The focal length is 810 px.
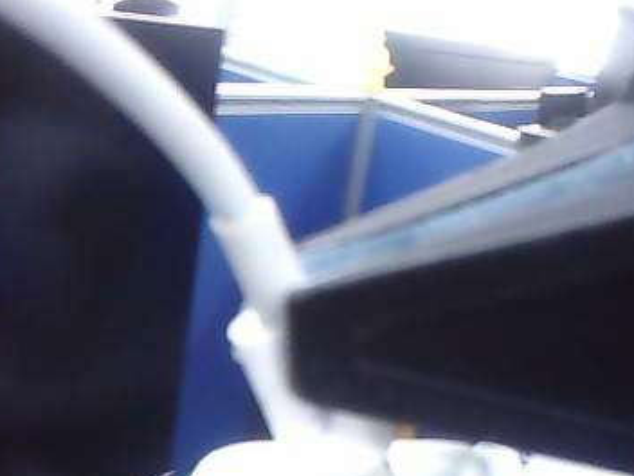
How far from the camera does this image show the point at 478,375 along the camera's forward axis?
68 mm

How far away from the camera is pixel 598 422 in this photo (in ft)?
0.23

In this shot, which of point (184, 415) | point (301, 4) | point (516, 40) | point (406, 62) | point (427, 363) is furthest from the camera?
point (301, 4)

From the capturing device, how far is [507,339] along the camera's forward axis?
6.9 centimetres

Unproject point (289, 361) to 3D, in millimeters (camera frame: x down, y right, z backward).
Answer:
(10, -2, -68)

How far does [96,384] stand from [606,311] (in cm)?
54.4

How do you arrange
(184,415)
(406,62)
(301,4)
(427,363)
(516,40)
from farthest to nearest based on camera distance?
(301,4) → (516,40) → (406,62) → (184,415) → (427,363)

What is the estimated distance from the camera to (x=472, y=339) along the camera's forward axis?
68 millimetres

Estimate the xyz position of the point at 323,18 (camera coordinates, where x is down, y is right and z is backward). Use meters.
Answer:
(-0.648, 0.024, -2.514)

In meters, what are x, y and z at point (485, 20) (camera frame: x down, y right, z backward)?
(-0.577, 0.448, -2.185)

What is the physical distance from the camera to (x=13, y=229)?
0.48m

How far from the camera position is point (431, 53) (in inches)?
48.73

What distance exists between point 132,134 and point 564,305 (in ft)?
1.59

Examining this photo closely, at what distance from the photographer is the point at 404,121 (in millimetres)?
905

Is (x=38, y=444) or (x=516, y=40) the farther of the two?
(x=516, y=40)

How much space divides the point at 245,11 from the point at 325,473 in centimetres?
274.8

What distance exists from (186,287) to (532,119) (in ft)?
2.49

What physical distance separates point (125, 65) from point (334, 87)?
860 millimetres

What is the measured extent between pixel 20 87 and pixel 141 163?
9.8 centimetres

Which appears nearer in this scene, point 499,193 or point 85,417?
point 499,193

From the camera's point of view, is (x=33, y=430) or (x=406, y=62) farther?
(x=406, y=62)

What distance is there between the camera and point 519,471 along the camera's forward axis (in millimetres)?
552

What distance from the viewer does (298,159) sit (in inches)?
34.19
